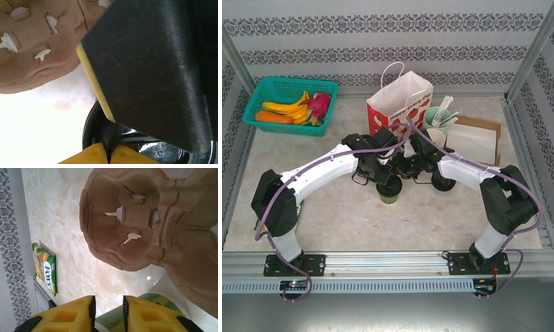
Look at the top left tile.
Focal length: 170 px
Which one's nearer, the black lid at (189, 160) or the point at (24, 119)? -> The black lid at (189, 160)
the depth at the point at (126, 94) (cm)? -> 5.8 cm
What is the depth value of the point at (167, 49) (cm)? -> 4.2 cm
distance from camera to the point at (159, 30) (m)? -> 0.041 m
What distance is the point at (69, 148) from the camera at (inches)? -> 8.3 in
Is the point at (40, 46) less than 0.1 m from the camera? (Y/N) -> N
